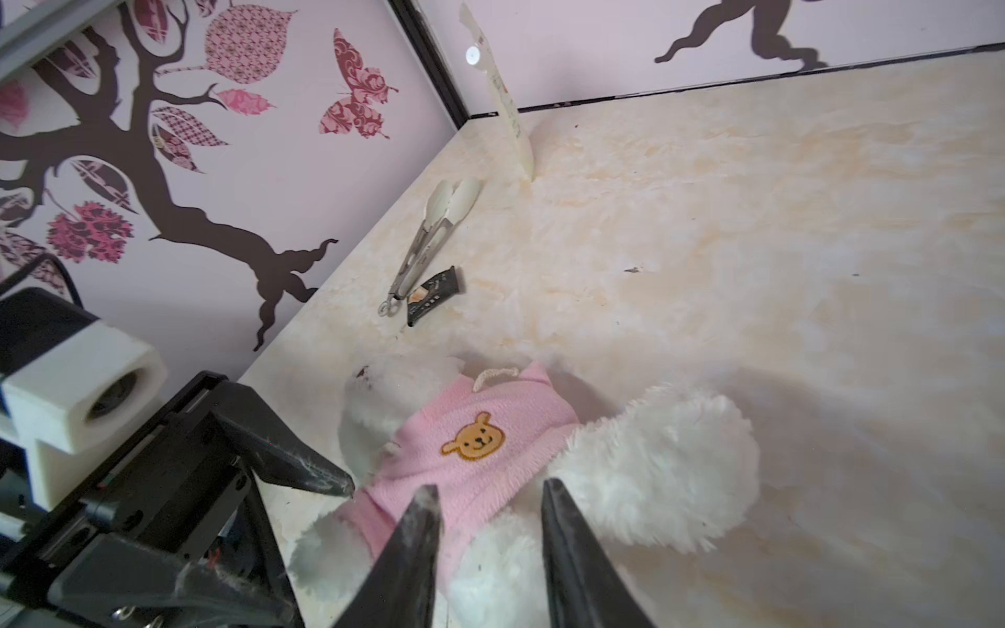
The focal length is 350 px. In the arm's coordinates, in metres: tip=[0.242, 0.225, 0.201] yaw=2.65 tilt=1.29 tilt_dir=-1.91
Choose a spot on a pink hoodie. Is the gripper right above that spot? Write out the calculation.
Pink hoodie: at (479, 441)
Spot straight below the gripper: (627, 597)
Gap right in the picture ≈ -0.055 m
Gap up in the picture ≈ 0.066 m
Picture right, in the arm's axes = (cos(yaw), sin(yaw)) = (cos(2.65), sin(2.65)) = (-0.882, 0.472)
Picture up, in the arm's axes = (-sin(yaw), cos(yaw)) = (-0.472, -0.882)
Move = gap right × picture right + gap up × picture up = -0.055 × (-0.882, 0.472) + 0.066 × (-0.472, -0.882) = (0.017, -0.084) m
New position = tip + move = (0.242, 0.225) + (0.017, -0.084) = (0.259, 0.141) m
Distance to move = √(0.017² + (-0.084)²) = 0.086 m
Lined up (within 0.02 m)? 0.086 ≥ 0.02, so no
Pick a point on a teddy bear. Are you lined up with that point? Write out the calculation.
Teddy bear: at (657, 467)
Spot straight below the gripper: (627, 597)
Gap right in the picture ≈ 0.042 m
Gap up in the picture ≈ 0.032 m
Picture right, in the arm's axes = (cos(yaw), sin(yaw)) = (cos(2.65), sin(2.65)) = (-0.882, 0.472)
Picture up, in the arm's axes = (-sin(yaw), cos(yaw)) = (-0.472, -0.882)
Move = gap right × picture right + gap up × picture up = 0.042 × (-0.882, 0.472) + 0.032 × (-0.472, -0.882) = (-0.052, -0.008) m
New position = tip + move = (0.242, 0.225) + (-0.052, -0.008) = (0.190, 0.217) m
Distance to move = √((-0.052)² + (-0.008)²) = 0.053 m
Lined up (within 0.02 m)? 0.053 ≥ 0.02, so no
